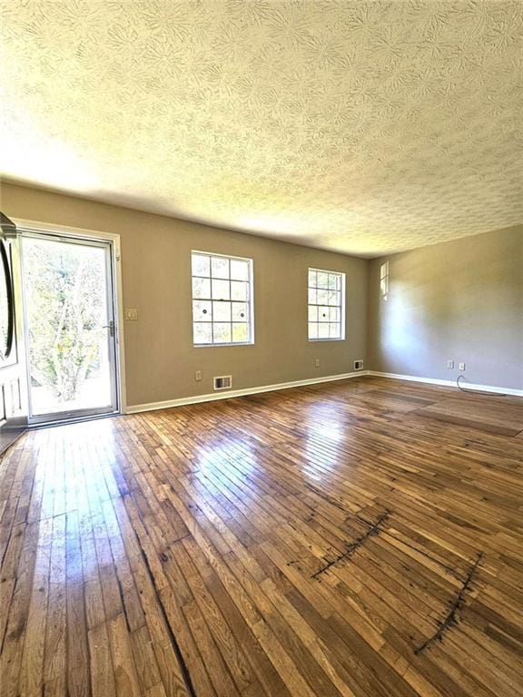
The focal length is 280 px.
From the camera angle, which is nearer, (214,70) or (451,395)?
(214,70)

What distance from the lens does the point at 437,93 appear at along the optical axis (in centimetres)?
173

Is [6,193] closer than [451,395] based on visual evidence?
Yes

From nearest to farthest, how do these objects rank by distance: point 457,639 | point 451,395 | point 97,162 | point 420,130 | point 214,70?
point 457,639 → point 214,70 → point 420,130 → point 97,162 → point 451,395

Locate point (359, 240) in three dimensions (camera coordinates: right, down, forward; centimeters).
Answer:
(170, -189, 488)

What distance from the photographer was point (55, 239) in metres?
3.18

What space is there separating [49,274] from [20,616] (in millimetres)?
3247

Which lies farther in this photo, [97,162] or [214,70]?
[97,162]

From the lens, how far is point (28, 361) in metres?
3.01

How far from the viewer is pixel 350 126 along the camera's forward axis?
6.68 ft

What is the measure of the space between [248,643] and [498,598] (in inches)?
38.0

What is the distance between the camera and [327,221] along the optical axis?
13.1 ft

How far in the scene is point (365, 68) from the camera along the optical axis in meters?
1.57

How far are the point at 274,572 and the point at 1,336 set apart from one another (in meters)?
2.94

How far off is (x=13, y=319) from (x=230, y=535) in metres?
2.85

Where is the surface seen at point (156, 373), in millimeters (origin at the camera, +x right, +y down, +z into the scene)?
(-1411, 336, 3764)

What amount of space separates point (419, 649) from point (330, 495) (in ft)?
2.90

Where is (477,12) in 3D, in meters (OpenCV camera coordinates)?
(1.00, -1.56, 1.30)

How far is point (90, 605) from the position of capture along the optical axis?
1065 mm

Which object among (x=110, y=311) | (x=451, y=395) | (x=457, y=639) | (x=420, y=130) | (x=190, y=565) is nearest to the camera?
(x=457, y=639)

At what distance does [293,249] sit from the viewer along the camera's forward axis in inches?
200

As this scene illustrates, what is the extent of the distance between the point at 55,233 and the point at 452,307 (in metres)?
6.02

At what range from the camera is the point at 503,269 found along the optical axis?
173 inches
